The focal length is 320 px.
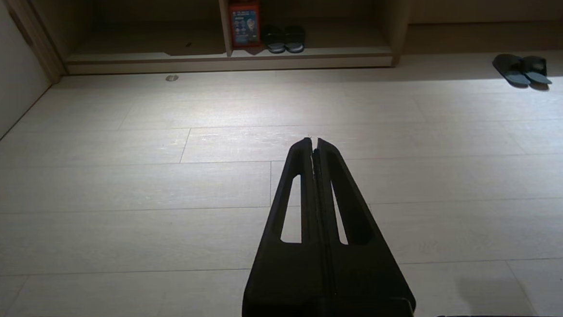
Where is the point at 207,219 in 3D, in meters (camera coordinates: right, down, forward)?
(-0.215, 0.177, 0.918)

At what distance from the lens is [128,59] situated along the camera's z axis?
1520 mm

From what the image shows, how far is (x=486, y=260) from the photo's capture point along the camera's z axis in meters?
0.796

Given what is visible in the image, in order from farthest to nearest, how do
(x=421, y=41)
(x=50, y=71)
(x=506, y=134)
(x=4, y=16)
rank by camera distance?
(x=421, y=41) > (x=50, y=71) > (x=4, y=16) > (x=506, y=134)

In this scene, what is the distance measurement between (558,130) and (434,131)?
1.542ft

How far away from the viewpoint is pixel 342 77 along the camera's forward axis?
4.912 ft

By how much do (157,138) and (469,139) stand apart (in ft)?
3.818

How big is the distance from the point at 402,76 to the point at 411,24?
633 mm

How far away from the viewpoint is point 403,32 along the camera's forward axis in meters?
1.441

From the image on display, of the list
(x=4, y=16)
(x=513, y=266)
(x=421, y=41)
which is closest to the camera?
(x=513, y=266)

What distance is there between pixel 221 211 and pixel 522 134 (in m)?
1.138

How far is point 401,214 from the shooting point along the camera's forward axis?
913mm

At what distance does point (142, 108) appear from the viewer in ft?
4.403

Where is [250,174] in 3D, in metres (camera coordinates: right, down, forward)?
(-0.104, 0.052, 1.046)

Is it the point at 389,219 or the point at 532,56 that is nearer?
the point at 389,219

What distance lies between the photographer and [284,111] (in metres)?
1.307

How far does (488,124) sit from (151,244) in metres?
1.274

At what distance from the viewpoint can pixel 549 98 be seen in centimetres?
132.7

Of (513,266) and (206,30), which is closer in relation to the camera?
(513,266)

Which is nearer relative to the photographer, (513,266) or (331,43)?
(513,266)

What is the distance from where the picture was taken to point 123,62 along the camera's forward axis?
1517mm

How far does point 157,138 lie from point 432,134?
1.039m

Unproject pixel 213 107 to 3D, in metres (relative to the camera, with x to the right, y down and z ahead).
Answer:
(-0.286, -0.217, 1.342)
